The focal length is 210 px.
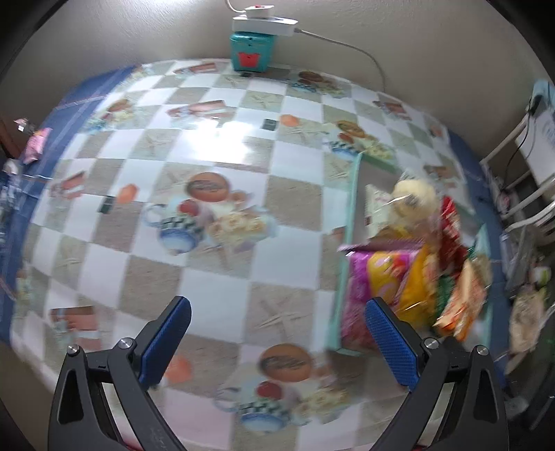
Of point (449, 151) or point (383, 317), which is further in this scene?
point (449, 151)

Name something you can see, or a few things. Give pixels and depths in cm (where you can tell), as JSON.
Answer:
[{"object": "tray", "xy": [350, 207], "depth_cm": 21.2}, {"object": "small pink wrapper", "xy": [34, 144]}, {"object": "teal box", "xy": [251, 51]}, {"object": "white power strip", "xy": [263, 24]}]

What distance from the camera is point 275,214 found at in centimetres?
22.1

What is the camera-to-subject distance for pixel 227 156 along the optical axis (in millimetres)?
239

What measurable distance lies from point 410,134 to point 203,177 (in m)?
0.393

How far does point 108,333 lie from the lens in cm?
15.0

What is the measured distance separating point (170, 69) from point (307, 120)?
337mm

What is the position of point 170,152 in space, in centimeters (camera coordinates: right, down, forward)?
(-13.5, -10.9, 23.1)

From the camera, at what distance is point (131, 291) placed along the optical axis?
0.560 ft

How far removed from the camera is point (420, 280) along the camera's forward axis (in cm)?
17.0

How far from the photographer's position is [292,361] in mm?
173

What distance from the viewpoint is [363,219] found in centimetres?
23.1

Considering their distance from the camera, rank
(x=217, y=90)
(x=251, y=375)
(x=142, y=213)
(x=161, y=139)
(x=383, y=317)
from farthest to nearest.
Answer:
(x=217, y=90), (x=161, y=139), (x=142, y=213), (x=251, y=375), (x=383, y=317)

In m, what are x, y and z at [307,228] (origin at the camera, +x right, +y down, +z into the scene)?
(0.032, -0.010, 0.221)

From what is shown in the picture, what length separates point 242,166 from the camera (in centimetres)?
23.7

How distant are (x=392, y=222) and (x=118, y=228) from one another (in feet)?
1.007

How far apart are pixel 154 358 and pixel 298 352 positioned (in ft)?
0.474

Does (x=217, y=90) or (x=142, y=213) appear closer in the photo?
(x=142, y=213)
